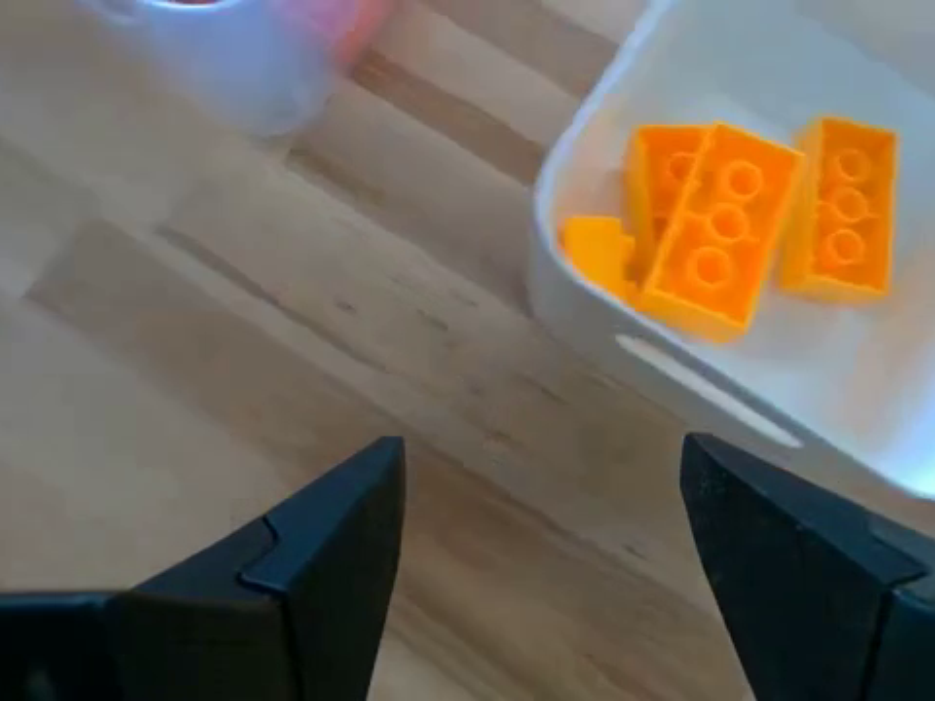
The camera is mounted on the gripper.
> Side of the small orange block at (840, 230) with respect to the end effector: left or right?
right
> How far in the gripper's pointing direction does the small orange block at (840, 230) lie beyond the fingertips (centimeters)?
13.3
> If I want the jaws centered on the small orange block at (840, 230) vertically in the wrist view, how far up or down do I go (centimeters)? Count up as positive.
1.7
